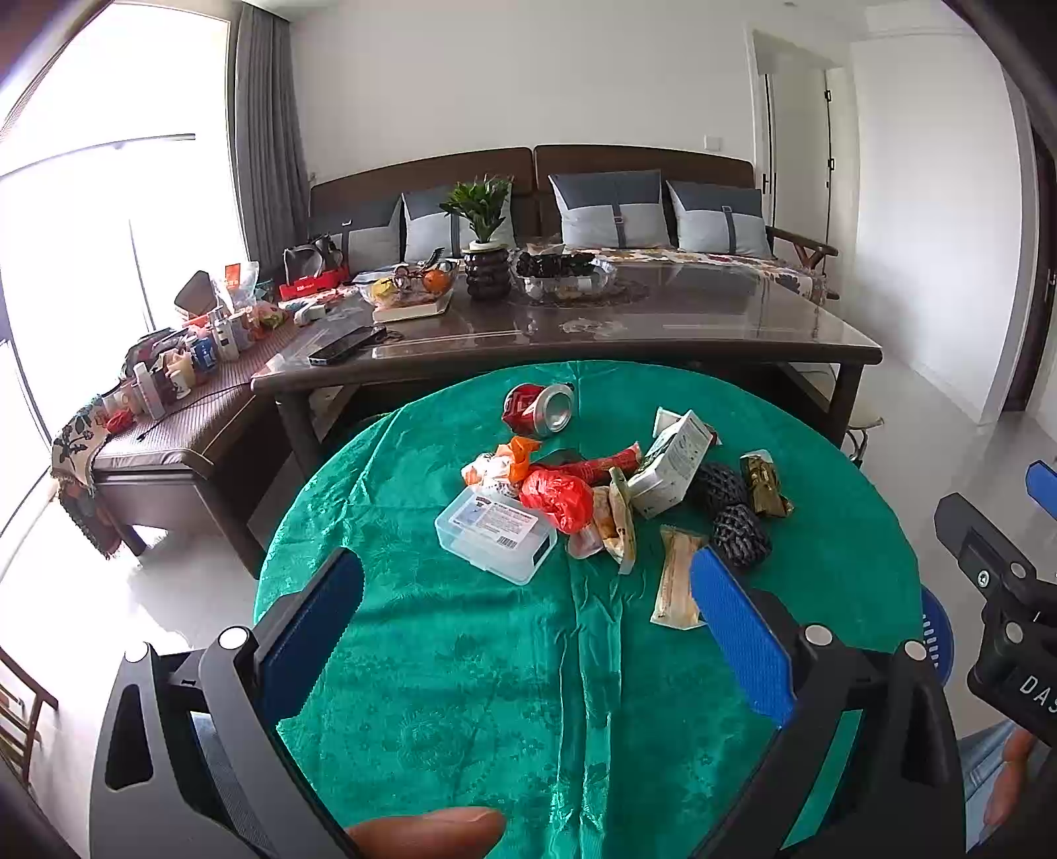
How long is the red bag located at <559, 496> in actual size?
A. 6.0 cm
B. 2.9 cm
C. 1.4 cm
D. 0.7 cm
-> A.
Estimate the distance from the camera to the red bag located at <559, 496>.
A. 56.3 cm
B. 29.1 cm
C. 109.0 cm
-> B.
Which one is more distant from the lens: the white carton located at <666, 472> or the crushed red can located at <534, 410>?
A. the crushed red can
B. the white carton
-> A.
